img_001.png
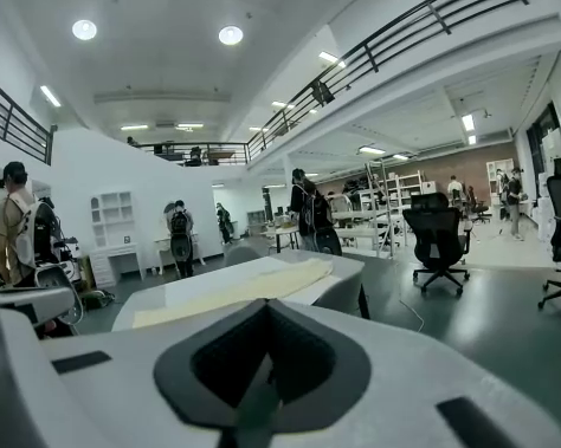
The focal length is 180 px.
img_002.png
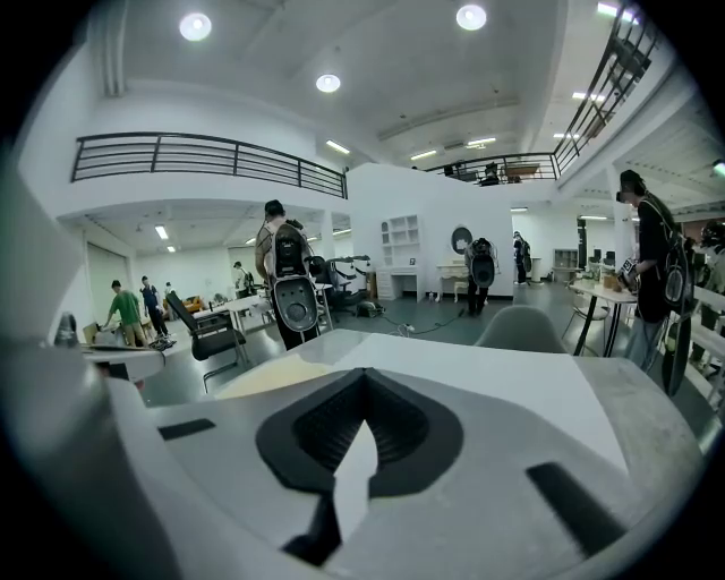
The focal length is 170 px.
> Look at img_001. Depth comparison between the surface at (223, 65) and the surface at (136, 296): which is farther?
The surface at (223, 65)
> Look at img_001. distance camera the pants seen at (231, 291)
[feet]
2.5 ft
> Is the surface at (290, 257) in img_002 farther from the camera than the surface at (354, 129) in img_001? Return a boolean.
False
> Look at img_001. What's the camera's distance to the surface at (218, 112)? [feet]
22.7 ft
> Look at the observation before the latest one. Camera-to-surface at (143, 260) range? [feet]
11.1 ft
